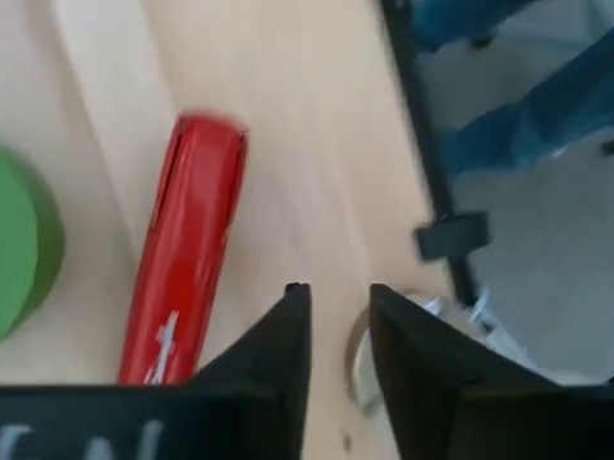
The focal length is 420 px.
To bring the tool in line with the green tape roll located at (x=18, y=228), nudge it left.
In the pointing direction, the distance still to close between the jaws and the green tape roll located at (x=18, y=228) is 72mm.
